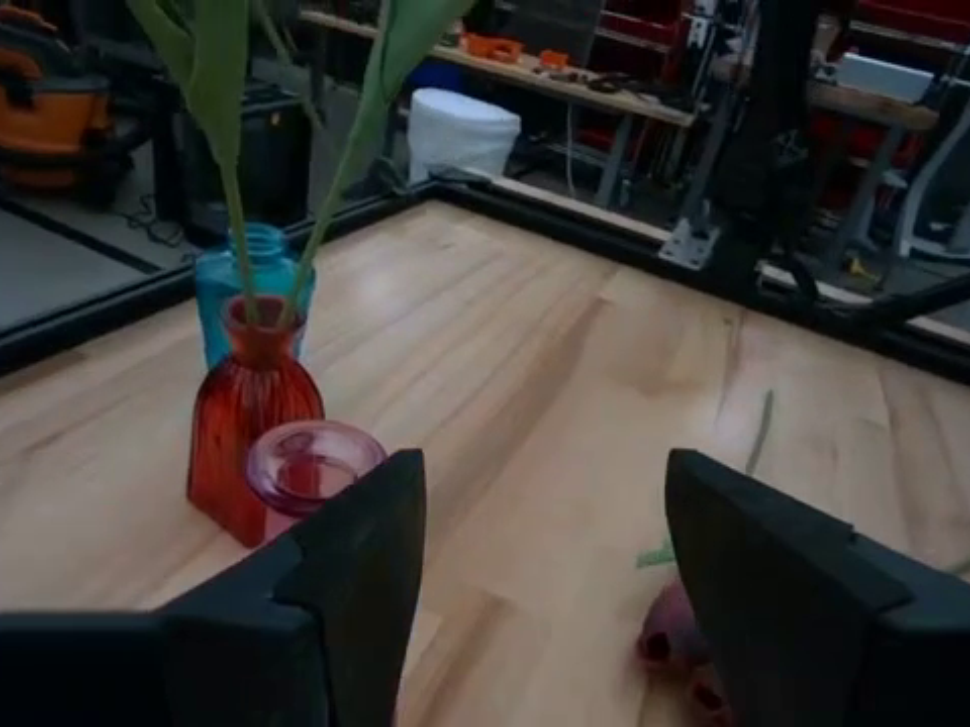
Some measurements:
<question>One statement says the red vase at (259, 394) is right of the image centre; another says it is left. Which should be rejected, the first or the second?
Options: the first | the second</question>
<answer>the first</answer>
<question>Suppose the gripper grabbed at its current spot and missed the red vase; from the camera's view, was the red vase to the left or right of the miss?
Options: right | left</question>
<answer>left</answer>
